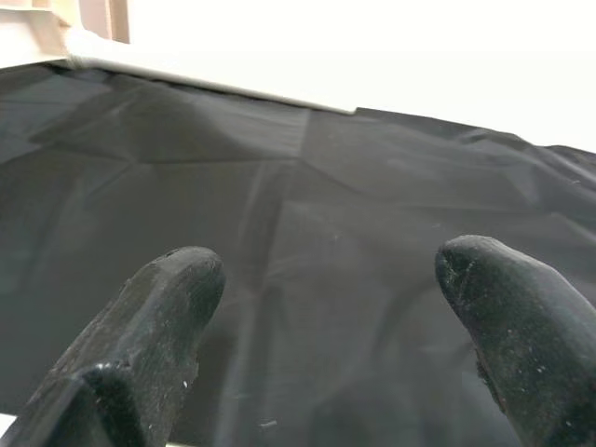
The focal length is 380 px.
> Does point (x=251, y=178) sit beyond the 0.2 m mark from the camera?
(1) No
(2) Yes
2
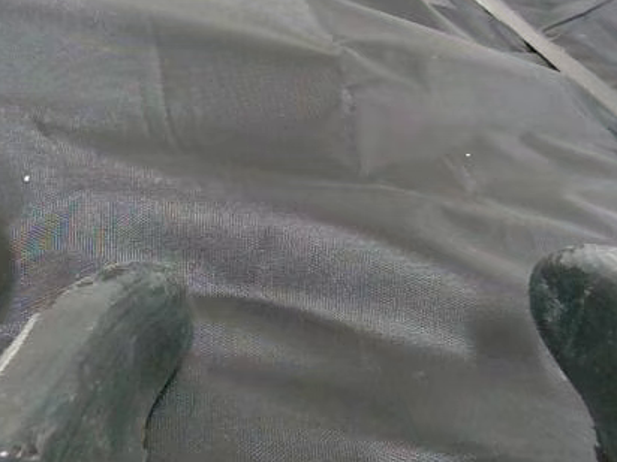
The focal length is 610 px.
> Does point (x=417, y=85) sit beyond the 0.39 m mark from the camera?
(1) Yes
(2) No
2
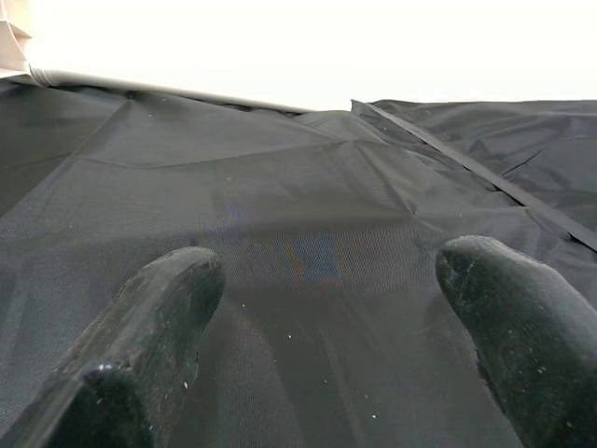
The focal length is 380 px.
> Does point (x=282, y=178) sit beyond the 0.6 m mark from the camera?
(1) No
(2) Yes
1
